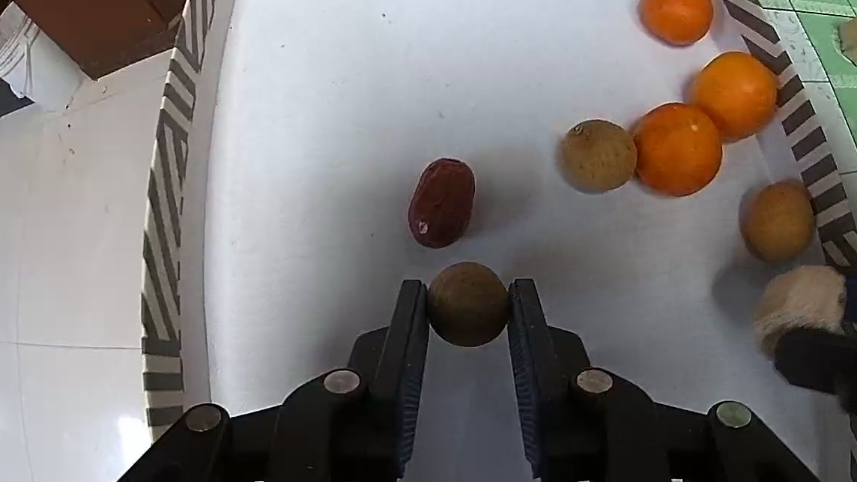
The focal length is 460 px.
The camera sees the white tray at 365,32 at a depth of 180 mm.
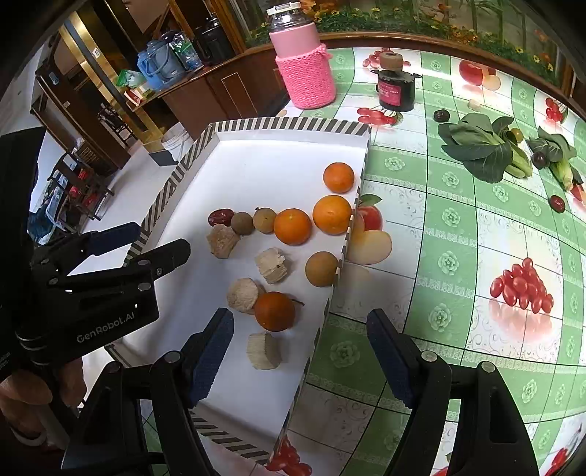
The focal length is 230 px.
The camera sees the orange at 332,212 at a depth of 179 mm.
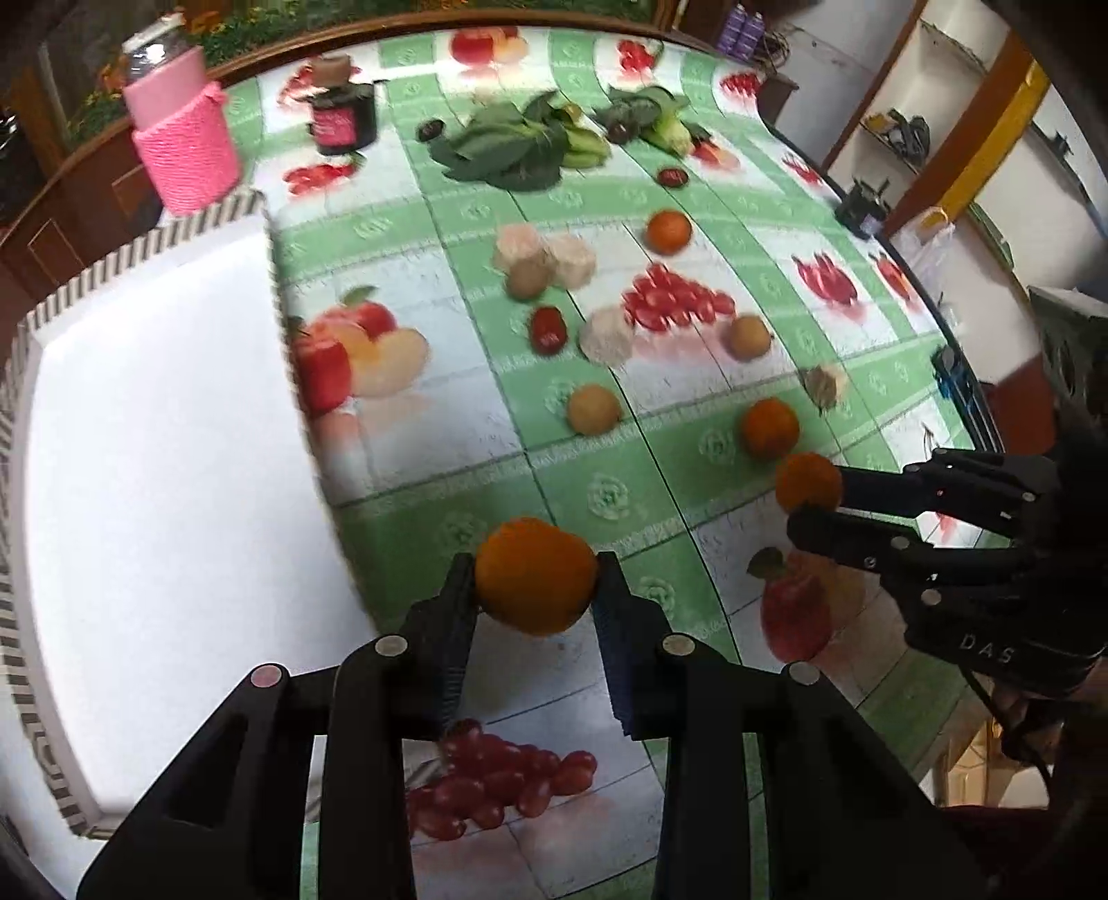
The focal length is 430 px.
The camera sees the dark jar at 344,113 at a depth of 231 mm.
